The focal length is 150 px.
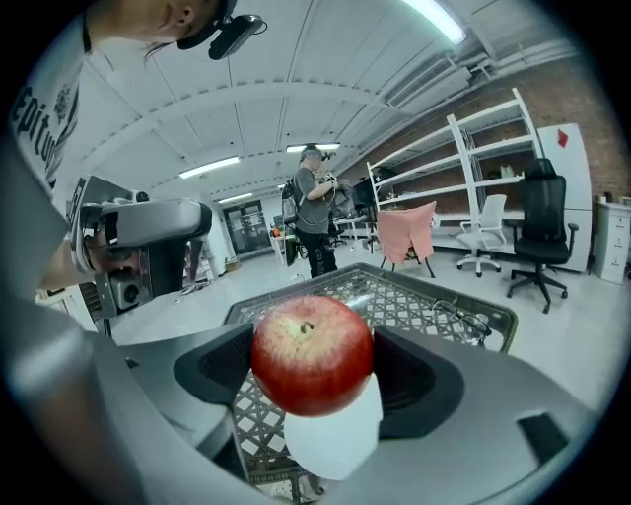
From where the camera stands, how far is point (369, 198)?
11.235 feet

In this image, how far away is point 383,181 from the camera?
8.266 feet

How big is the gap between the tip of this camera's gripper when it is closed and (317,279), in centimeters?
51.6

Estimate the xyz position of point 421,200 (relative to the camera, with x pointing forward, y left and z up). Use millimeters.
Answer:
(2406, -2110, 1096)

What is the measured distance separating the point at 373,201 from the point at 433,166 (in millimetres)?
1767

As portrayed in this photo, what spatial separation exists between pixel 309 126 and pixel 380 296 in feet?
10.953

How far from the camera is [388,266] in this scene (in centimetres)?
184.8

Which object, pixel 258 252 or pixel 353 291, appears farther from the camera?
pixel 258 252

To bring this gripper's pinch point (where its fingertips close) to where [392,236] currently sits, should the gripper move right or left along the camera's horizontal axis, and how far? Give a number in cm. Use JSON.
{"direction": "right", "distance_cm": 79.9}

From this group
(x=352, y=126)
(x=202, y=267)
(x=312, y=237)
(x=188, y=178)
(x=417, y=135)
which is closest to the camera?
(x=312, y=237)

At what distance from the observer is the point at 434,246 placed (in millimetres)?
2140

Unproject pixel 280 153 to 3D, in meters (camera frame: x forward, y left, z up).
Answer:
(3.227, 0.776, 2.579)

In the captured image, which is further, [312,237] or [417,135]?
[417,135]

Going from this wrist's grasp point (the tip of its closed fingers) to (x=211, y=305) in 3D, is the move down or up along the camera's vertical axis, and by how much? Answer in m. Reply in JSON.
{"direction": "down", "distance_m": 0.831}

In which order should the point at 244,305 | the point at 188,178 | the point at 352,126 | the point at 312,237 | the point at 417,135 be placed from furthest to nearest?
the point at 188,178, the point at 352,126, the point at 417,135, the point at 312,237, the point at 244,305

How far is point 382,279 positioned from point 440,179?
2.815 meters

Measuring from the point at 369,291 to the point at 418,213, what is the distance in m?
1.183

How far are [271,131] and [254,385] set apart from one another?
3386 mm

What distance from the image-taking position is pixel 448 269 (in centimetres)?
136.5

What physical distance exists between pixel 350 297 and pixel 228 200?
596.3cm

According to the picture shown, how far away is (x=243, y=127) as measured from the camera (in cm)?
193.4

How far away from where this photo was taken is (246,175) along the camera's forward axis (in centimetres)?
395.4

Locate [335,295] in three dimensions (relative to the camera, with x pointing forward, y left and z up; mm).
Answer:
(482, -79, -125)

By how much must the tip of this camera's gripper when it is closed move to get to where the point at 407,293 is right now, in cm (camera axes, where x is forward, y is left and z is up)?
(26.6, -27.6, -4.8)

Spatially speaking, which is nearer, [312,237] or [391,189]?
[312,237]

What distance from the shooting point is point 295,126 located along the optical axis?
2.300 m

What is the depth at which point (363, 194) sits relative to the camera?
11.726 ft
